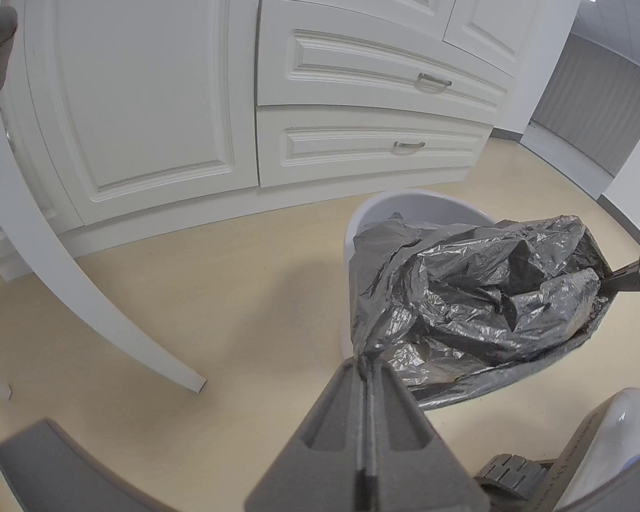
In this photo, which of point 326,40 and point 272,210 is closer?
point 326,40

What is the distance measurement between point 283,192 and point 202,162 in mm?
202

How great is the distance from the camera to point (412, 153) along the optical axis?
59.9 cm

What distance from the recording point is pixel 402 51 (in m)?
0.351

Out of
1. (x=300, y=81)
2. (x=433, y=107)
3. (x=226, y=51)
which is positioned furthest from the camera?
(x=433, y=107)

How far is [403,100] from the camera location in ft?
1.455

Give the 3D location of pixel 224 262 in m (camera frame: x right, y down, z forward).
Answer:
(-0.198, 0.014, 0.478)

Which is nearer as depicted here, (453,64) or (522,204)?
(453,64)

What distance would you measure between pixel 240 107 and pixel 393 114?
0.343 meters

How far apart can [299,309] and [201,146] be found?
1.153 feet

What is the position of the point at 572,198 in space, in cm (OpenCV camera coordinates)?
(172.2, -38.4, 98.8)

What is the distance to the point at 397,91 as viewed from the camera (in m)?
0.422

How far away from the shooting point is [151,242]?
1.621 feet

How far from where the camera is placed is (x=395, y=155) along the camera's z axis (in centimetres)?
58.2

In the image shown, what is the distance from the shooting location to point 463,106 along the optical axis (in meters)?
0.500

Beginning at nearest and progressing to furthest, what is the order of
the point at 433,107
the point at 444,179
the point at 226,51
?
the point at 226,51 < the point at 433,107 < the point at 444,179

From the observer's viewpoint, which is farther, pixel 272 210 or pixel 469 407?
pixel 272 210

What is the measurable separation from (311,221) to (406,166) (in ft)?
1.097

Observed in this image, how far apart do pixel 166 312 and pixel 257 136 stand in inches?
14.52

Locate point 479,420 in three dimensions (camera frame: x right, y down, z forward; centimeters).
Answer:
(25.4, 28.7, 28.8)

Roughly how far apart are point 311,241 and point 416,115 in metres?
0.415

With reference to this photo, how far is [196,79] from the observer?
302mm

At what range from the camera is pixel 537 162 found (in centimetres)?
129.4
